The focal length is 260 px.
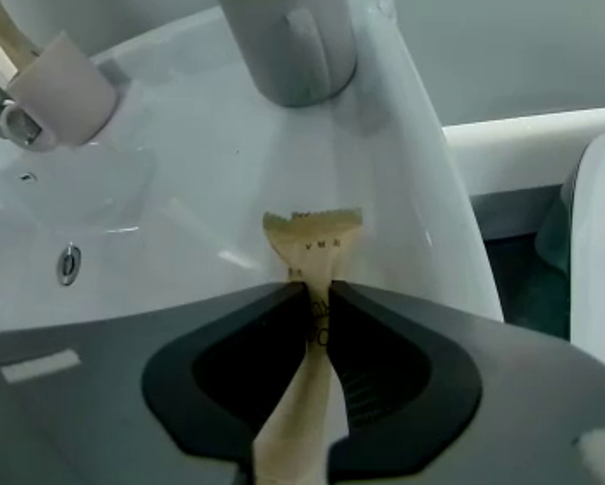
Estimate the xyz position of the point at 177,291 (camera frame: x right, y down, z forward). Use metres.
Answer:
(-0.079, 0.034, 0.166)

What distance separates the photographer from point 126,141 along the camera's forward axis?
0.695 feet

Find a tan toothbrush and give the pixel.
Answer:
(311,239)

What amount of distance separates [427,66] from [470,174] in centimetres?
25.0

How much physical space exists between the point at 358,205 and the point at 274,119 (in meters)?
0.098

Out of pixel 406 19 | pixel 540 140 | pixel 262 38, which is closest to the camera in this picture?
pixel 262 38

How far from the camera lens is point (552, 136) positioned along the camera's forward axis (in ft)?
1.260

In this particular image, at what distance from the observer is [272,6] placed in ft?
0.344

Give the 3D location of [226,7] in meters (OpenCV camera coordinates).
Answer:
(-0.052, -0.141, 0.115)

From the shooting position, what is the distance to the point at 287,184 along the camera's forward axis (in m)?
0.164

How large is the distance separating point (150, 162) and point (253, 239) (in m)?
0.123

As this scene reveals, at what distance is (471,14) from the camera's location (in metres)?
0.231

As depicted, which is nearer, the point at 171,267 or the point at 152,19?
the point at 171,267

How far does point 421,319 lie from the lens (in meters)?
0.081

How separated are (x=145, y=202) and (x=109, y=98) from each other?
0.142 metres

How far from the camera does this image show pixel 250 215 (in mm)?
165

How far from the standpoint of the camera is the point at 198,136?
19.6 cm

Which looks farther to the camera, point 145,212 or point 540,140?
point 540,140
